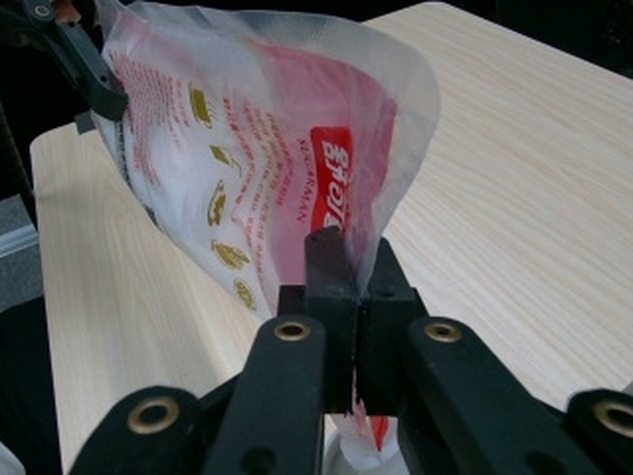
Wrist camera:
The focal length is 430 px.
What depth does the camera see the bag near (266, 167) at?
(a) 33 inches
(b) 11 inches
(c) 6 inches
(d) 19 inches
c
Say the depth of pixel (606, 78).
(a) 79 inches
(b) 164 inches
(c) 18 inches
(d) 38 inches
c
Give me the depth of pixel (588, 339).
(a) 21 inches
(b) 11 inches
b
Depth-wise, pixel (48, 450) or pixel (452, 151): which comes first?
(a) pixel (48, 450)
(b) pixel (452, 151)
a
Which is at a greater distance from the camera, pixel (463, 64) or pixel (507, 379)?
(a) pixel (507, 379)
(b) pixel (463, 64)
b
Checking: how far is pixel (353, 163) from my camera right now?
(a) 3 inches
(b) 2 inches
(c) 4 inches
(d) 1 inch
c
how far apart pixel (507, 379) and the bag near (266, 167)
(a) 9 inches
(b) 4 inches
b
